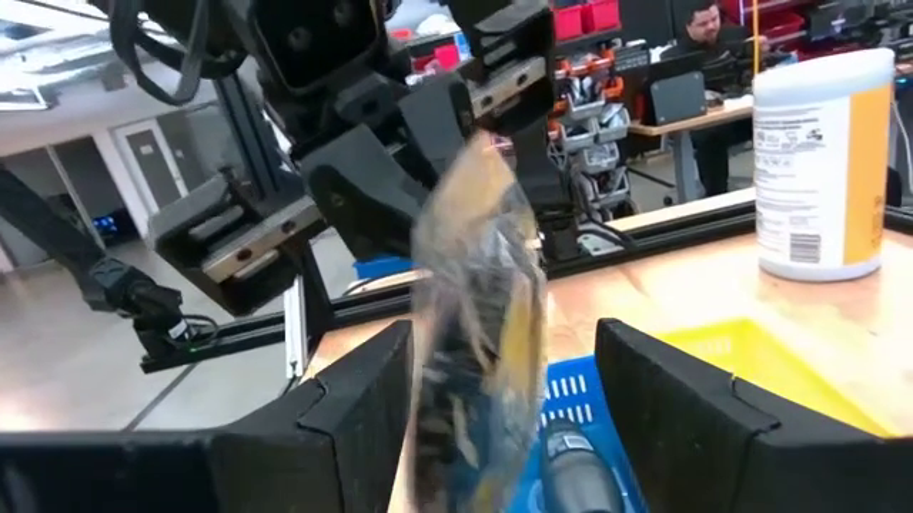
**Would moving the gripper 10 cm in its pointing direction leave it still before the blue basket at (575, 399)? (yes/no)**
yes

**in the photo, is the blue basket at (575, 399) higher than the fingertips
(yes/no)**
no

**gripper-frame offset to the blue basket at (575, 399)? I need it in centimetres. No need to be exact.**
8 cm to the right; 17 cm down; 20 cm forward

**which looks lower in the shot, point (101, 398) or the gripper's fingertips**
point (101, 398)

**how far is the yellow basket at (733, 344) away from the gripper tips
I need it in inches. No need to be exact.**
13 in

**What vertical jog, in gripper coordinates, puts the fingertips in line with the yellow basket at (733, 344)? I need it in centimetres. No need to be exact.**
13 cm down

